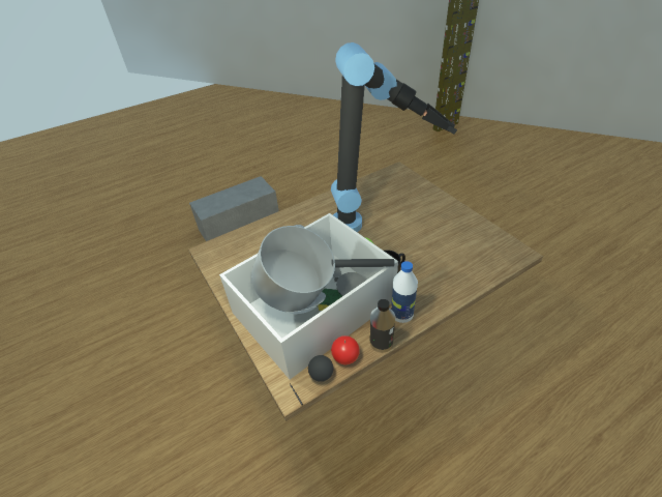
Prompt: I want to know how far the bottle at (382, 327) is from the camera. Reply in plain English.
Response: The depth is 106.4 centimeters.

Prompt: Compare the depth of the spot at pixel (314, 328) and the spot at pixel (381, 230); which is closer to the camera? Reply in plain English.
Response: The nearer one is the spot at pixel (314, 328).

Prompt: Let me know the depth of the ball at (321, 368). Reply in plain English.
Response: Its depth is about 104.7 centimeters.

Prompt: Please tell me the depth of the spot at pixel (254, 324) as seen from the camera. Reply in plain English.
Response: 110.6 centimeters or so.

